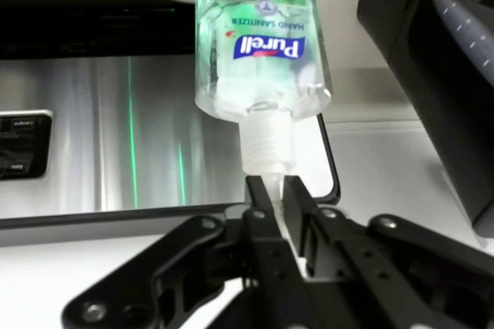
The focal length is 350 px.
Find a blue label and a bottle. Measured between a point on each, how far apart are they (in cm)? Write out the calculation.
Blue label: pixel (254, 45), depth: about 17.8 cm
Bottle: pixel (262, 82), depth: about 17.9 cm
Gap in the image plane: about 1.9 cm
Depth gap = 17.9 - 17.8 = 0.1 cm
Straight-line distance = sqrt(gap in the image plane^2 + depth gap^2) = sqrt(1.9^2 + 0.1^2) = 1.9 cm
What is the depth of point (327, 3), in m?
0.465
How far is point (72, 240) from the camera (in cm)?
34.6
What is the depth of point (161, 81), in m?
0.368
